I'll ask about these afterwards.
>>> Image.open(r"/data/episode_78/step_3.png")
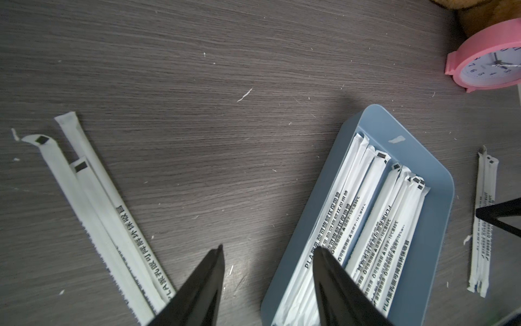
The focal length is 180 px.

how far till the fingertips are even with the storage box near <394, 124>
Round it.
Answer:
0.15 meters ahead.
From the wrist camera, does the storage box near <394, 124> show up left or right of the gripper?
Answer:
Right.
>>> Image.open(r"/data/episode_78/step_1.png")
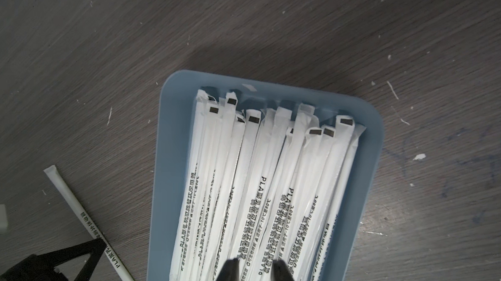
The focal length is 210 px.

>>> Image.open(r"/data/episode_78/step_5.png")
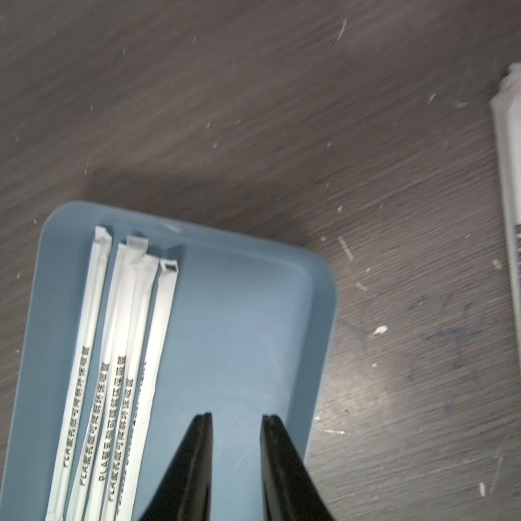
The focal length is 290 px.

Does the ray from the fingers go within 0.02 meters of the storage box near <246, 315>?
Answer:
No
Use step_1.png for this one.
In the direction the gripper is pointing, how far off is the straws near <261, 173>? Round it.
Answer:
It's 0.11 meters.
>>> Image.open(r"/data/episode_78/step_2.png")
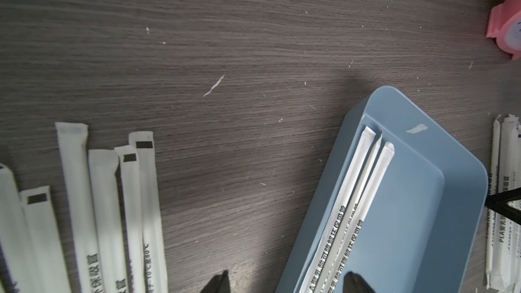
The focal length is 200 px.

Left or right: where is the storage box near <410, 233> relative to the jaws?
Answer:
Right, no doubt.
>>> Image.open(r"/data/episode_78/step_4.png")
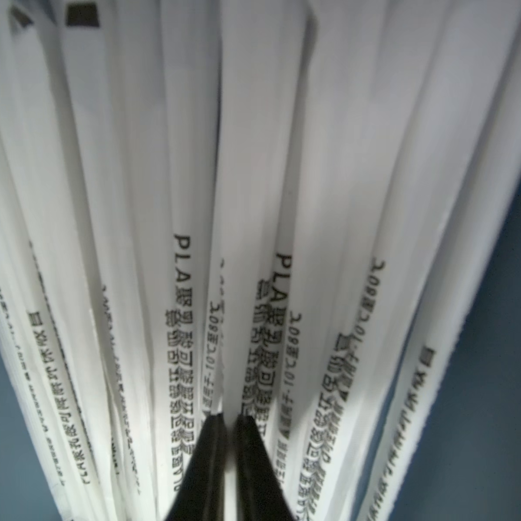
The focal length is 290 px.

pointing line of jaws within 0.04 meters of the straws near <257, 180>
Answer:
No
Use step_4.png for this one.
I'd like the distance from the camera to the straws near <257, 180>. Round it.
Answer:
0.07 meters, roughly.
